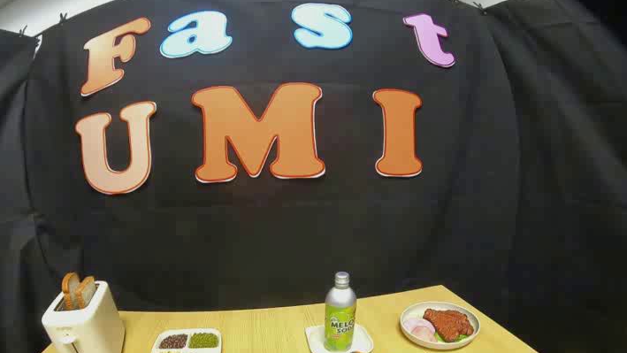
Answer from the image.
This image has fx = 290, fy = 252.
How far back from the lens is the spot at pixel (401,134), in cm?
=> 83.4
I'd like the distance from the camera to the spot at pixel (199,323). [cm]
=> 58.0
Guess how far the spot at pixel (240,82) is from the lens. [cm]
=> 75.6
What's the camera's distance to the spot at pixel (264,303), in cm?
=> 77.9
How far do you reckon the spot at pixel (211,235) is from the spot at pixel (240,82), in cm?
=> 50.2
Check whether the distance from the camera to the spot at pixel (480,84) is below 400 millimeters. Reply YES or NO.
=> NO
